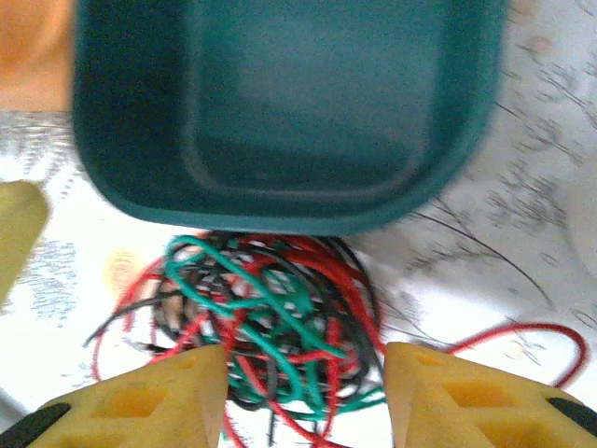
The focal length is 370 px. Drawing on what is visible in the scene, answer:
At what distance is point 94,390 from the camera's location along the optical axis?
6.8 cm

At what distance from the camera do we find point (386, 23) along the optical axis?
0.173m

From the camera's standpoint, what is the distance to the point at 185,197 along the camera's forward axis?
7.32 inches

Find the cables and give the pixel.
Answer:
[266,317]

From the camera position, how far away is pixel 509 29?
0.159 m

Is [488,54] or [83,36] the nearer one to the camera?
[488,54]

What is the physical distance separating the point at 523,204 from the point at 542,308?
45mm

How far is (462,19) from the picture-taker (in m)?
0.141

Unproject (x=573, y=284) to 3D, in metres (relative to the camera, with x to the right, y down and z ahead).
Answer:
(0.113, 0.025, 0.150)

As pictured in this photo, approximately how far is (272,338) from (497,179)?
4.66 inches

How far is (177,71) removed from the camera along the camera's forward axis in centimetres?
20.2

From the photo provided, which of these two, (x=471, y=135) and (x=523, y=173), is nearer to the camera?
(x=471, y=135)

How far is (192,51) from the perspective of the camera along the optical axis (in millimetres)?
206

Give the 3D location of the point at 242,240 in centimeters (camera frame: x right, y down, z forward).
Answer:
(-2.4, 0.7, 15.1)

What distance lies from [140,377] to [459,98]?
0.432ft

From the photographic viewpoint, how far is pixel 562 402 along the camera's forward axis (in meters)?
0.062

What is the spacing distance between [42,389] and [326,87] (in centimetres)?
26.3

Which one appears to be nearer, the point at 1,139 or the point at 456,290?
the point at 456,290

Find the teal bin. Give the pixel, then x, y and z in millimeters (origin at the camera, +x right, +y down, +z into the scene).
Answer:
[281,215], at (-7, -3, 128)
